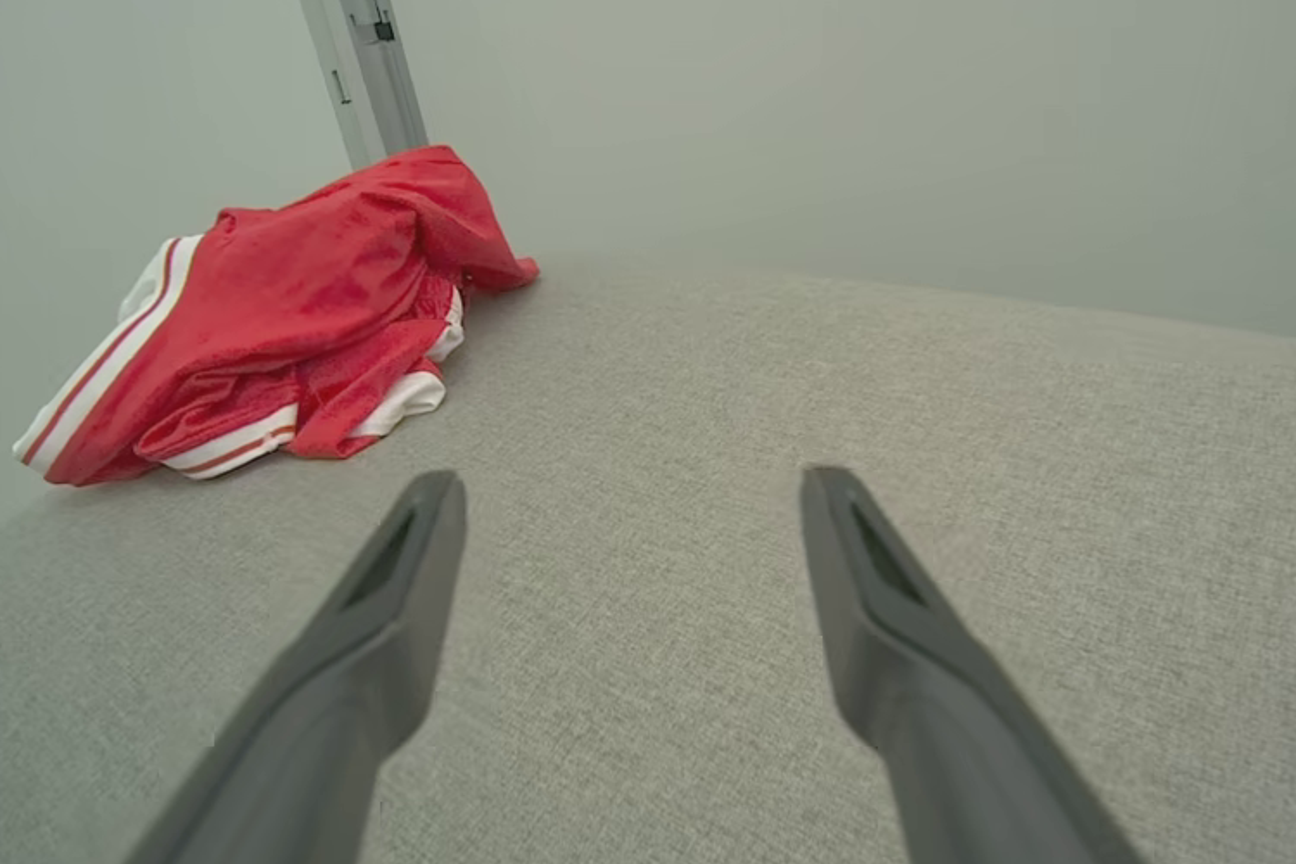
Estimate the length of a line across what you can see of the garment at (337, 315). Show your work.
Actual span ≈ 26.1 cm
Endpoints: (38, 413), (517, 258)
Span in pixels = √((517 − 38)² + (413 − 258)²) = 503 px
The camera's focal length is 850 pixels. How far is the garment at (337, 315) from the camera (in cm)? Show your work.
Depth = focal length × actual span ÷ span in pixels = 850 × 26.1 ÷ 503 = 44.1 cm
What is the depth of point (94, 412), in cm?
41.0
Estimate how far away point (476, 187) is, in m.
0.496
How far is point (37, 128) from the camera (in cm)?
70.6
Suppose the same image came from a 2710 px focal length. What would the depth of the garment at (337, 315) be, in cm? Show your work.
Depth = focal length × actual span ÷ span in pixels = 2710 × 26.1 ÷ 503 = 140.6 cm
